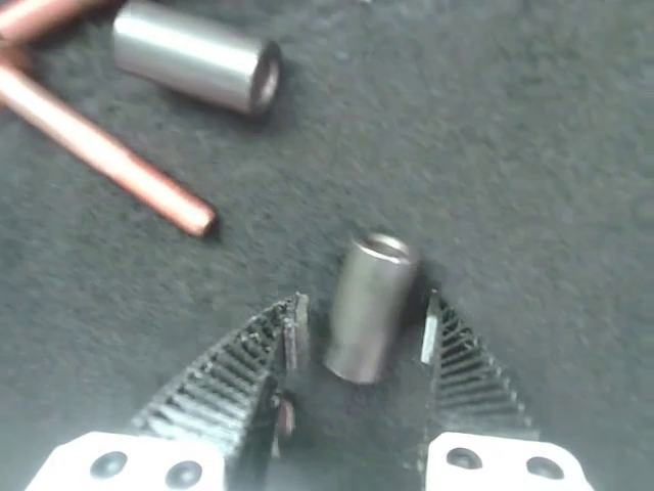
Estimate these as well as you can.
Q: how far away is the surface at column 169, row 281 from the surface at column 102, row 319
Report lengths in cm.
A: Estimated: 3.3cm.
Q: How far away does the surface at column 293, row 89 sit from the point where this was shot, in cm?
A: The depth is 12.4cm.
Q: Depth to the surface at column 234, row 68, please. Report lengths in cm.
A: 10.9cm from the camera.
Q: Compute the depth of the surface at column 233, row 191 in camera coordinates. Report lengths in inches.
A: Roughly 5.4in.
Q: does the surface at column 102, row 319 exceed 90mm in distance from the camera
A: Yes.
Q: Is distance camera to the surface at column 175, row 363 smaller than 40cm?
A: Yes.
